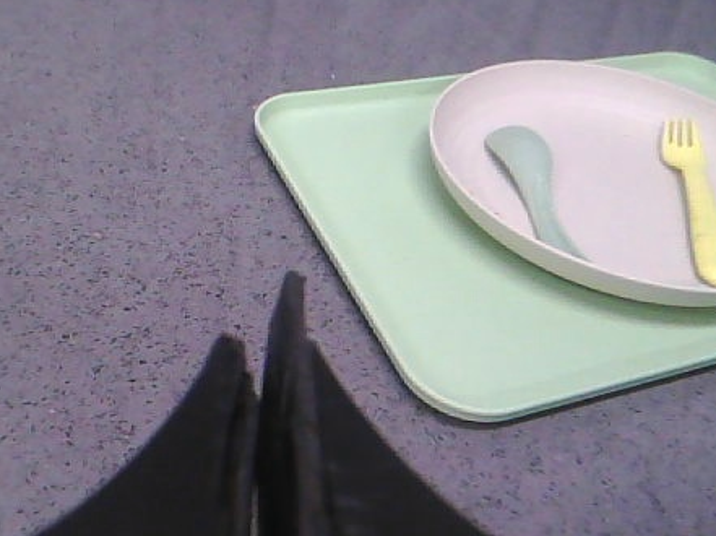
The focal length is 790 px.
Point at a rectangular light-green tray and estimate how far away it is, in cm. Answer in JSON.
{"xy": [491, 337], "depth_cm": 38.2}
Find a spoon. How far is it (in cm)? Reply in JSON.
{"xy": [523, 153], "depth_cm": 47.9}
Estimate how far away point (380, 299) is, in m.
0.394
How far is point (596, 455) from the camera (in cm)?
33.6
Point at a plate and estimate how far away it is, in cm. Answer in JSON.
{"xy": [599, 114], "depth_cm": 54.7}
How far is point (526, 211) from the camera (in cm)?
45.6
